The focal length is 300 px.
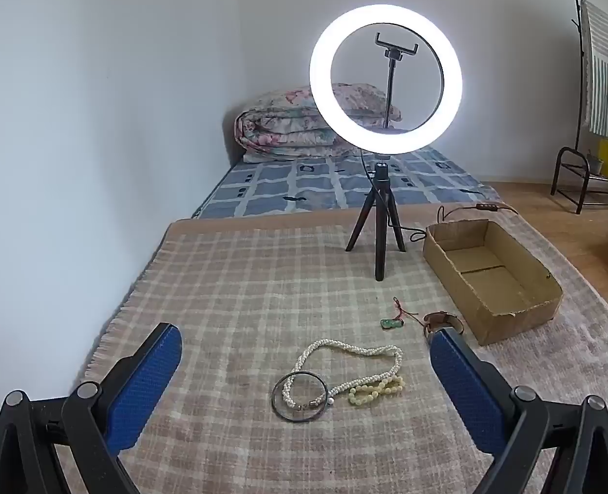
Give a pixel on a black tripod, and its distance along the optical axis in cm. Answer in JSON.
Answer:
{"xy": [382, 220], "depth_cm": 51.8}

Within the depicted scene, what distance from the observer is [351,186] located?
978 millimetres

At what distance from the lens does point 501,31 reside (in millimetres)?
1253

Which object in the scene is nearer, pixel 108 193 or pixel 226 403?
pixel 226 403

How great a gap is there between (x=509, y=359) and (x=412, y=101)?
1.682 m

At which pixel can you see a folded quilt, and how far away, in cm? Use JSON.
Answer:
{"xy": [292, 125], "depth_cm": 123.6}

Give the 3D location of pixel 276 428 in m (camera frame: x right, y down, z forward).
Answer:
(-0.031, 0.213, 0.305)

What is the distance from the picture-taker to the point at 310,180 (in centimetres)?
103.1

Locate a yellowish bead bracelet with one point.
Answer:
(377, 388)

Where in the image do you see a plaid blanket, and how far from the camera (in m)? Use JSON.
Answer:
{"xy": [253, 286], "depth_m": 0.537}

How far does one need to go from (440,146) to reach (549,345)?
1689 mm

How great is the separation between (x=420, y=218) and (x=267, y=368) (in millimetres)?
532

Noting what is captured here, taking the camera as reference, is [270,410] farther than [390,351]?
No

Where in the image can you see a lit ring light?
(386, 76)

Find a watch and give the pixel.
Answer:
[443, 321]

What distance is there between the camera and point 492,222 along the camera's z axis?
1.769 feet

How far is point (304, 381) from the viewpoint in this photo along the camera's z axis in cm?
36.2

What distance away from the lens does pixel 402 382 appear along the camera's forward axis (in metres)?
0.338

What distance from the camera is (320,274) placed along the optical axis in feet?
1.826

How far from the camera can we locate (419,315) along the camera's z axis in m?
0.439

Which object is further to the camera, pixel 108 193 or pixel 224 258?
pixel 224 258

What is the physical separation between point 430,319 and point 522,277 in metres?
0.226

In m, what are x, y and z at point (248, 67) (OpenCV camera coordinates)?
(-0.326, -1.044, 1.511)
